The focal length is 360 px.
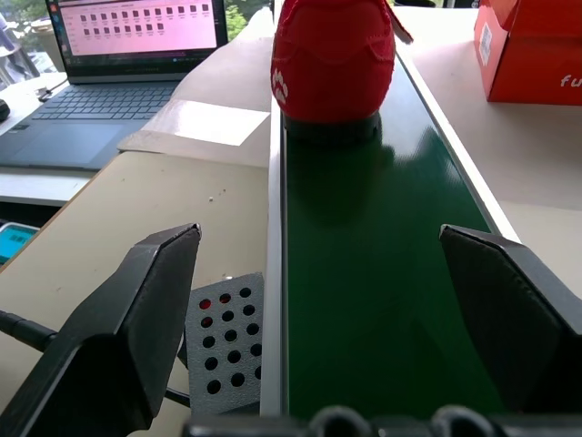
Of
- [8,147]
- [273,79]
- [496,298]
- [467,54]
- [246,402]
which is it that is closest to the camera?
[496,298]

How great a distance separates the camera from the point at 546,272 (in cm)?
6.9

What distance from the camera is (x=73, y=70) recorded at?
2.173 feet

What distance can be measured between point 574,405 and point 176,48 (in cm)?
67.0

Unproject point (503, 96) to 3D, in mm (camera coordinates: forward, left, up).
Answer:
(304, -184, 110)

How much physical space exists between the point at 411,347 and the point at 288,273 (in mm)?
46

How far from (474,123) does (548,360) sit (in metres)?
0.268

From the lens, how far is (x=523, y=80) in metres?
0.291

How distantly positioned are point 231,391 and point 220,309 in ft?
0.118

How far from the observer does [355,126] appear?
174 millimetres

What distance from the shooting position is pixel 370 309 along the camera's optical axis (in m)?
0.109

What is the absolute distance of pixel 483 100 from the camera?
30.7cm

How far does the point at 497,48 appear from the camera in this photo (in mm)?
297

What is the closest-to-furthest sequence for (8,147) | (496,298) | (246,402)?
(496,298) → (246,402) → (8,147)

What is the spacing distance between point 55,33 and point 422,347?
0.812 metres

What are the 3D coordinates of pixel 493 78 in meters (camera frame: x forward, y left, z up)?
(0.298, -0.171, 0.122)

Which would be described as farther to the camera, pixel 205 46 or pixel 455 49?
pixel 205 46

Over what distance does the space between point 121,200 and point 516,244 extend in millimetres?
276

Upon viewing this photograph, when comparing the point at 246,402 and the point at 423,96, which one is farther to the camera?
the point at 423,96

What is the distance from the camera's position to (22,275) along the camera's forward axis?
0.236 m

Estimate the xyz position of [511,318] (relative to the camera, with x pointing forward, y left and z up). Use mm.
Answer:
(70, -44, -19)

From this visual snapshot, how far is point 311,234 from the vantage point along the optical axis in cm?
13.5

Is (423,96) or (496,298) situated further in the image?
(423,96)
